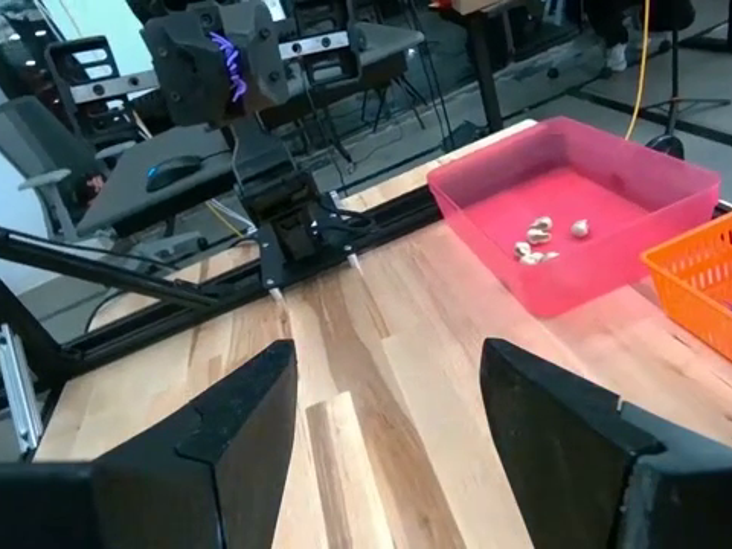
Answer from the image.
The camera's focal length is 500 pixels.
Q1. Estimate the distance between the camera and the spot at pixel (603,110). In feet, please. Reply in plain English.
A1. The camera is 8.8 feet from the spot at pixel (603,110).

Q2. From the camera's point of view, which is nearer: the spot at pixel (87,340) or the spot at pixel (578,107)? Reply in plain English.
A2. It looks like the spot at pixel (87,340) is nearer.

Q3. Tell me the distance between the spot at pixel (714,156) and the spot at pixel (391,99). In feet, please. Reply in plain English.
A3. Just about 6.9 feet.

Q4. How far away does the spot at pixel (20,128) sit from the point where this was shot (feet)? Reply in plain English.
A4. 7.6 feet, roughly.

